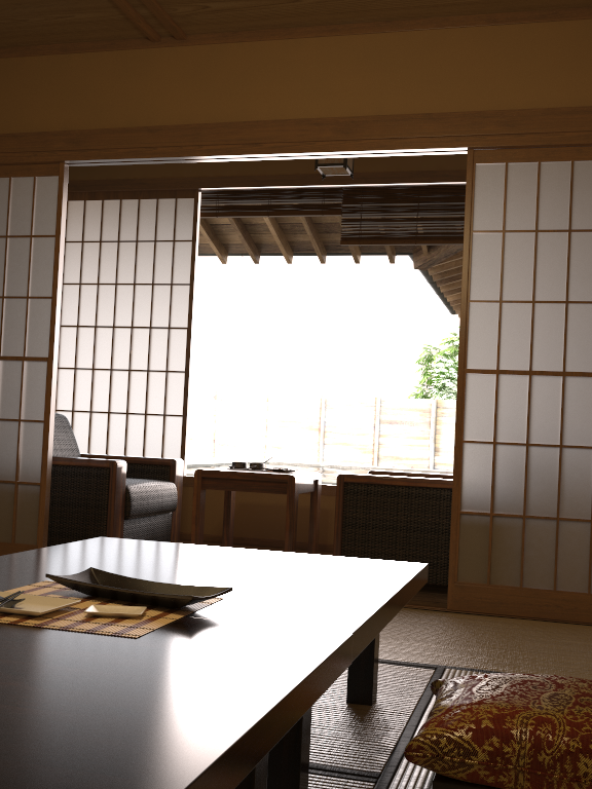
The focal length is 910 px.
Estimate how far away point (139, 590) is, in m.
1.722
